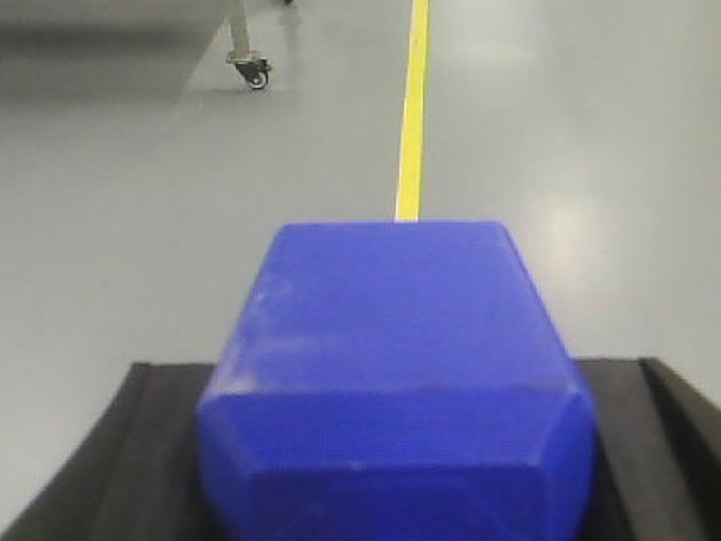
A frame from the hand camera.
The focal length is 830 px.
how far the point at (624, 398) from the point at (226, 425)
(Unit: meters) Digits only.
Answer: 0.046
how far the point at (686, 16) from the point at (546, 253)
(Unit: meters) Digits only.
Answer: 1.437
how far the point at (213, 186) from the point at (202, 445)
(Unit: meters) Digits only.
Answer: 1.964
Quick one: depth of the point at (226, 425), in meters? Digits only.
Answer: 0.086
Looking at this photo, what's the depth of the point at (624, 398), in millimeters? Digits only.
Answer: 98
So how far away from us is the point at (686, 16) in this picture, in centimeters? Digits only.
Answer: 269.5
